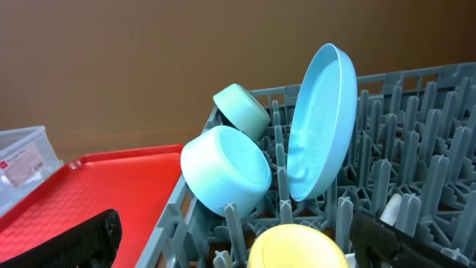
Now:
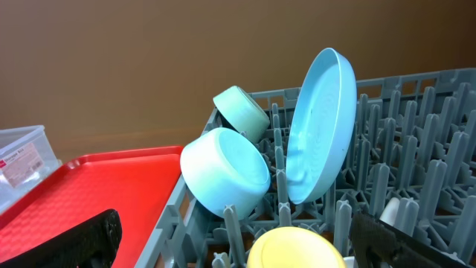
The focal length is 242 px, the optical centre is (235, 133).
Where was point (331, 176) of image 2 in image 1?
[332, 173]
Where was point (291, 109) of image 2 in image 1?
[292, 106]
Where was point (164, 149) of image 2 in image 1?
[165, 148]
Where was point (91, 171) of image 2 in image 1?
[93, 171]
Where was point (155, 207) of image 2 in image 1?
[156, 206]
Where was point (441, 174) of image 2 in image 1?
[443, 170]
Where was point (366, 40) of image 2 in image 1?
[366, 36]
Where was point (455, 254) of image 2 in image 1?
[458, 250]
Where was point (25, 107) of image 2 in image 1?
[26, 108]
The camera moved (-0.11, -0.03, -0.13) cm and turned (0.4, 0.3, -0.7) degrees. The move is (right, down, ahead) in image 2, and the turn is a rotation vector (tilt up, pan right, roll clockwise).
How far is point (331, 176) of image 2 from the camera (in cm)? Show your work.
Match in image 1: (332, 173)
Lens distortion: small
With the camera's turn undone = (332, 173) rotated by (-0.4, -0.3, 0.7) degrees = (330, 176)
Disparity in x = 330 - 331 = -1 px, too small to triangulate
Depth ≈ 23.0 cm
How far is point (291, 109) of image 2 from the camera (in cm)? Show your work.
Match in image 1: (292, 106)
Lens distortion: small
With the camera's turn undone = (292, 106) rotated by (-0.4, -0.3, 0.7) degrees = (291, 108)
Disparity in y = 108 - 109 = -1 px, too small to triangulate
Depth ≈ 50.4 cm
